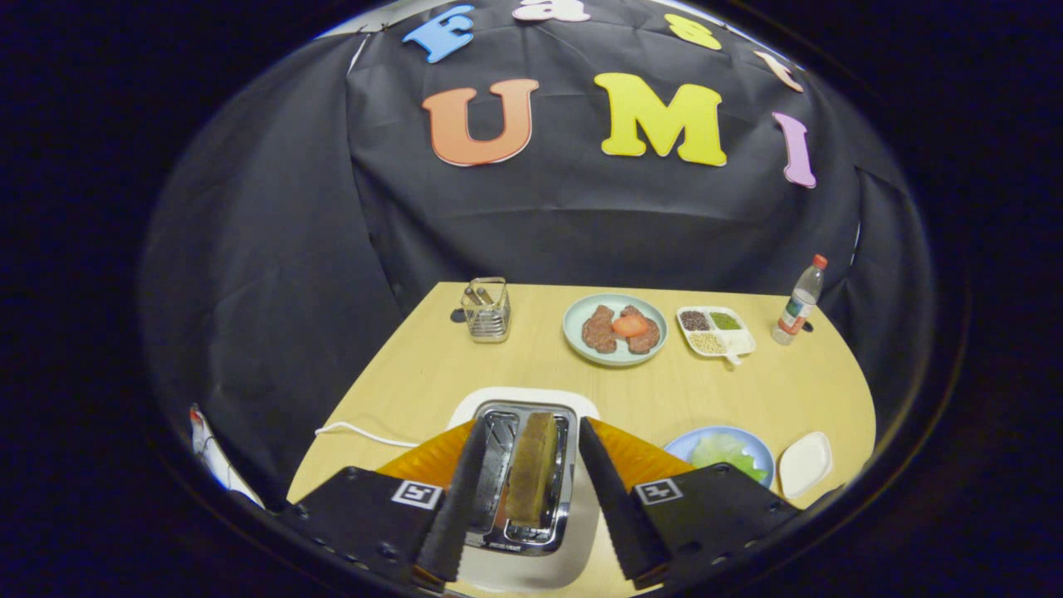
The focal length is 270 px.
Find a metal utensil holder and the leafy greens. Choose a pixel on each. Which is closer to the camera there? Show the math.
Metal utensil holder: pixel (487, 310), depth ≈ 44.9 cm
Leafy greens: pixel (729, 453), depth ≈ 22.4 cm
Comparison: 22.4 < 44.9
Closer to the camera: leafy greens
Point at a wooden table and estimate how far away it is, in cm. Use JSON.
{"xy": [415, 374], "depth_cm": 42.2}
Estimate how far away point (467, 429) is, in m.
0.127
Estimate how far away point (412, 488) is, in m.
0.060
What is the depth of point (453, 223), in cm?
70.3
